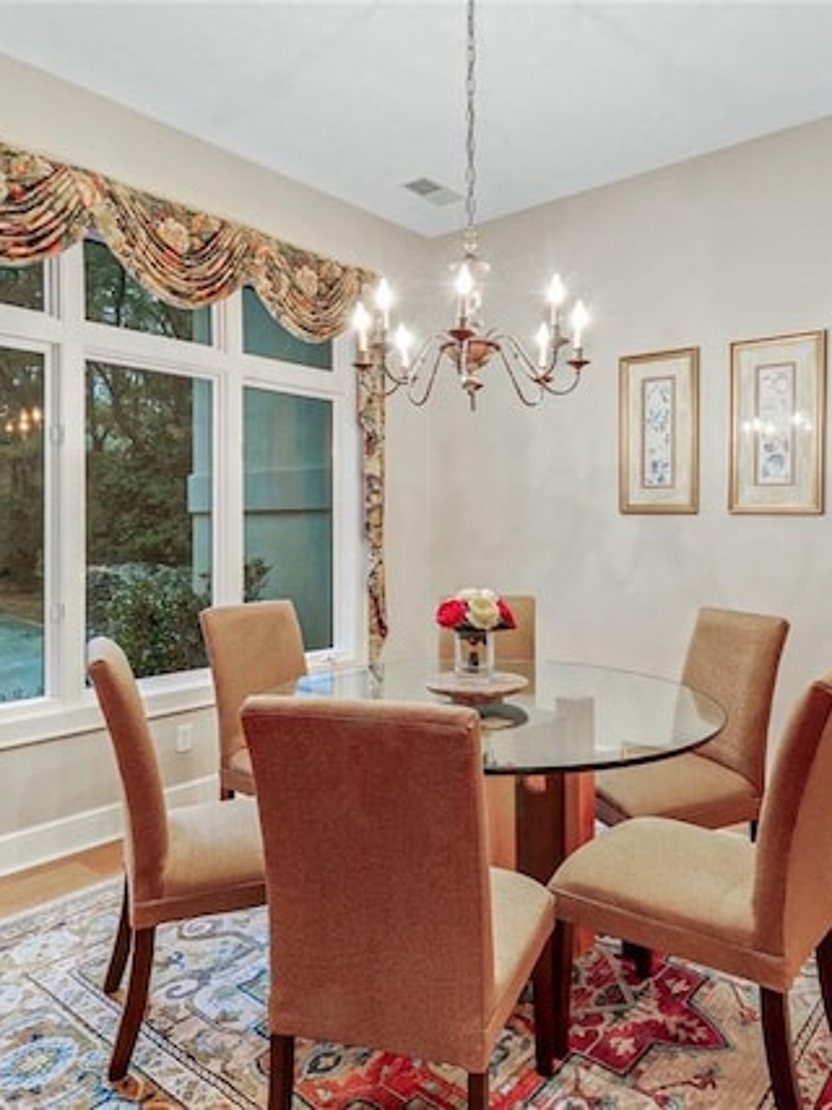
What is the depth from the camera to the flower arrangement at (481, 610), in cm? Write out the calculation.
Edges: (435, 614), (514, 613)
Actual size across the view ≈ 23.5 cm
Apparent size = √((514 - 435)² + (614 - 613)²) = 79 px
Focal length ≈ 820 px
Depth = focal length × actual size / apparent size = 820 × 23.5 / 79 = 243.9 cm
